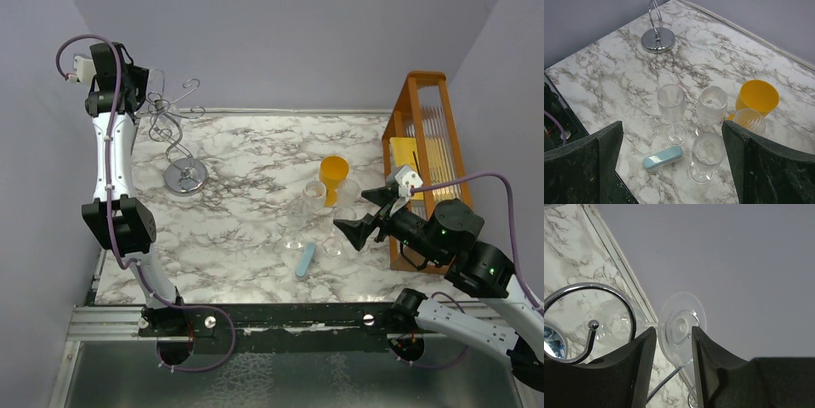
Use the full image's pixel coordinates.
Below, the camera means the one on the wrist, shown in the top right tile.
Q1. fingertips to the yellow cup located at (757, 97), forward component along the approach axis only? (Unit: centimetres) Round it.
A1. That'd be 18 centimetres.

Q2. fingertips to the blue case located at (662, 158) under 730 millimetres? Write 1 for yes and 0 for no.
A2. 1

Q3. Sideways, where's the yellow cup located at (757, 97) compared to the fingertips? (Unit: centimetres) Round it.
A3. About 19 centimetres to the right, I think.

